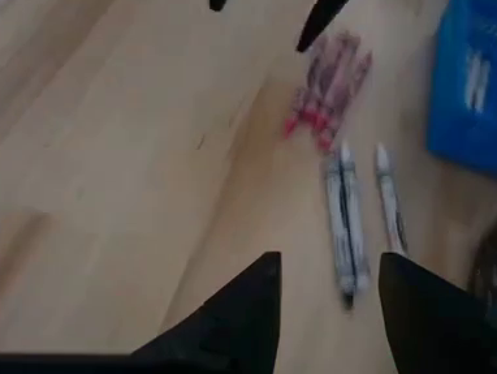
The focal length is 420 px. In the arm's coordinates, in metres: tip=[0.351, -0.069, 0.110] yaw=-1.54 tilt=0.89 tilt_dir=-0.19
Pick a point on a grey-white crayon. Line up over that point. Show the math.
Grey-white crayon: at (349, 168)
Going straight down, the gripper lands at: (256, 349)
Offset right in the picture ≈ 0.051 m
Offset up in the picture ≈ 0.106 m
Picture right, in the arm's axes = (cos(yaw), sin(yaw)) = (cos(-1.54), sin(-1.54)) = (0.031, -1.000)
Picture up, in the arm's axes = (-sin(yaw), cos(yaw)) = (1.000, 0.031)
Move = offset right * picture right + offset up * picture up = 0.051 * (0.031, -1.000) + 0.106 * (1.000, 0.031) = (0.108, -0.048) m
Goal = tip + move = (0.351, -0.069) + (0.108, -0.048) = (0.459, -0.117) m
Distance to move = sqrt(0.108^2 + (-0.048)^2) = 0.118 m
Lined up before moving (within 0.02 m)? 0.118 >= 0.02, so no
